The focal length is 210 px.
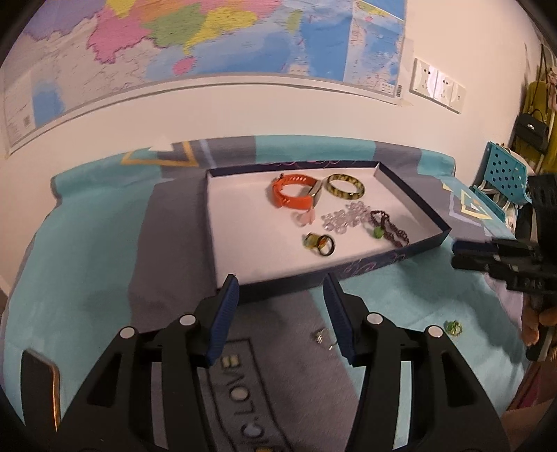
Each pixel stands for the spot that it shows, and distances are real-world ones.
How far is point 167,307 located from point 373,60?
1.631 ft

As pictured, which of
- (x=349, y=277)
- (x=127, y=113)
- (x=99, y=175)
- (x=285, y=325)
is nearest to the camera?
(x=285, y=325)

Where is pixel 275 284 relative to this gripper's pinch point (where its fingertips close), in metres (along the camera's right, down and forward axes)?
(-0.003, 0.012, 0.031)

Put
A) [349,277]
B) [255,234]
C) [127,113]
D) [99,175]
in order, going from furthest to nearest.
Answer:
1. [99,175]
2. [127,113]
3. [255,234]
4. [349,277]

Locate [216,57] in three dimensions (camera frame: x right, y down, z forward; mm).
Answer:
(-98, -258, 247)

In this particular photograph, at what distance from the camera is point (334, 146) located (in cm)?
38.3

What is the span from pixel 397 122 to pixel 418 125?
0.267 ft

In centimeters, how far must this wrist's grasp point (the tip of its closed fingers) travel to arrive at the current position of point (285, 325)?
5.7

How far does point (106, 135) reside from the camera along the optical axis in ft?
0.855

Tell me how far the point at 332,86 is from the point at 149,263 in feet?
1.297

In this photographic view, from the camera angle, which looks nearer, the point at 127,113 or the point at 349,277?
the point at 349,277

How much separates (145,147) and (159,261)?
23.2cm

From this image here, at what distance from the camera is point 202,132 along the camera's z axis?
32.3 cm

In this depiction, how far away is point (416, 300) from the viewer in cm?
18.0

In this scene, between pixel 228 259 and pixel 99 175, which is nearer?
pixel 228 259

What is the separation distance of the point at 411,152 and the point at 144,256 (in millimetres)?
573

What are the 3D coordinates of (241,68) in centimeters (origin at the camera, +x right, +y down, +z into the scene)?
(-6.2, -24.7, 27.0)

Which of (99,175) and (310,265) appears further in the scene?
(99,175)

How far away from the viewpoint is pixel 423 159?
460 mm

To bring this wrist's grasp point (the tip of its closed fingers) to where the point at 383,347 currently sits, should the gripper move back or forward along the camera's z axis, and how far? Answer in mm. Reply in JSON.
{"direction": "back", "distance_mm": 73}

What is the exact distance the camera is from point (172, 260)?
0.639ft

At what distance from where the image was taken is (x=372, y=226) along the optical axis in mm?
259

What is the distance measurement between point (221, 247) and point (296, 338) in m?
0.116

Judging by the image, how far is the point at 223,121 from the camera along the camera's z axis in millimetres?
322

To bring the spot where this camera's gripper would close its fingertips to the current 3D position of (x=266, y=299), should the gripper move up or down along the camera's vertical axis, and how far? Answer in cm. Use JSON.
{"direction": "down", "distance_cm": 3.0}

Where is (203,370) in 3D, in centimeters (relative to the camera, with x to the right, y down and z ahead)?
(-5.6, 10.7, 12.3)

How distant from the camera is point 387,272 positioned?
0.680 ft
